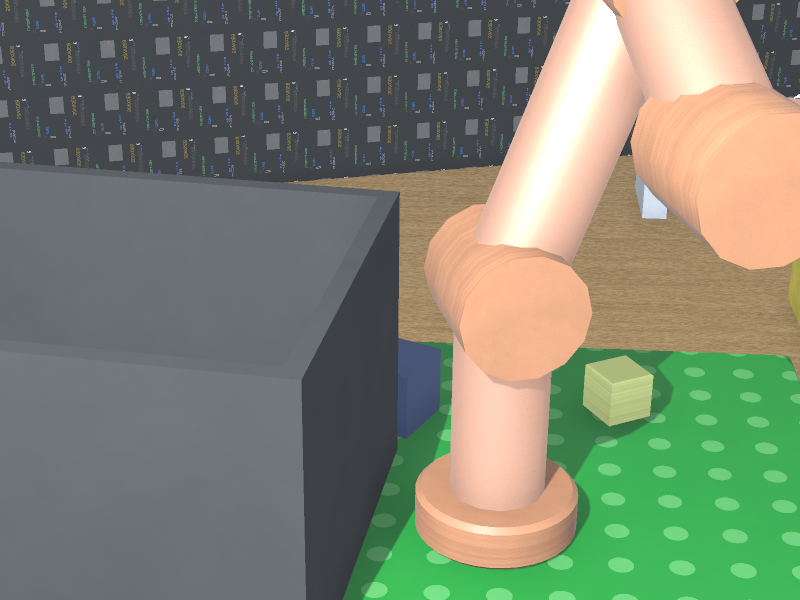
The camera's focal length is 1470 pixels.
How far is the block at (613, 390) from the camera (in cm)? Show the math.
Actual size ≈ 6.0 cm
Edges: (583, 398), (652, 382)
Size in pixels = √((652 − 583)² + (398 − 382)²) = 71 px
Distance = focal length × actual size ÷ size in pixels = 1470 × 6.0 ÷ 71 = 124.2 cm
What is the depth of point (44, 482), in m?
0.88
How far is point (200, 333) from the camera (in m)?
1.15
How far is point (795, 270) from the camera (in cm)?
358.5
